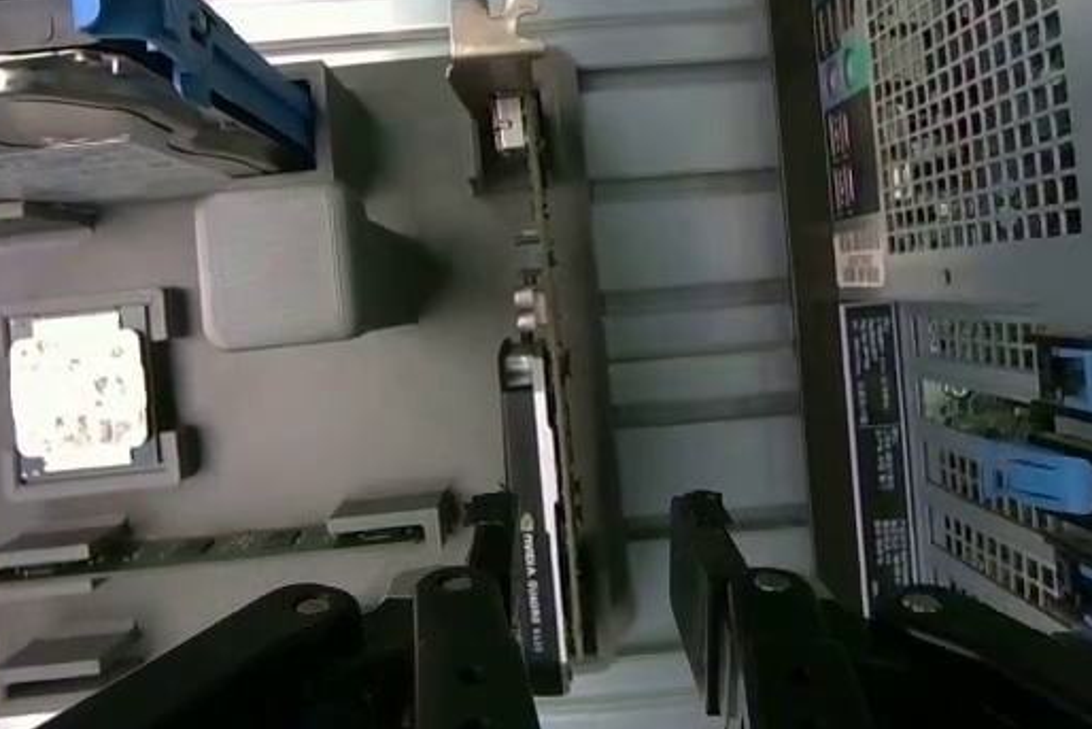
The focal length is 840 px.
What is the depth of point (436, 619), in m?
0.095
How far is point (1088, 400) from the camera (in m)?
0.151
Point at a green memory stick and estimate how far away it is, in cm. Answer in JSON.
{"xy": [215, 549], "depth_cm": 27.1}
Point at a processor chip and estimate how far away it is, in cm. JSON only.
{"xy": [81, 394], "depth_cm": 26.9}
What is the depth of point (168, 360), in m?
0.285
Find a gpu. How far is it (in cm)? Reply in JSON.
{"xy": [544, 424], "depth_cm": 21.2}
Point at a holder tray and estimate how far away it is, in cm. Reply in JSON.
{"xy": [300, 445], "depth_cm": 28.7}
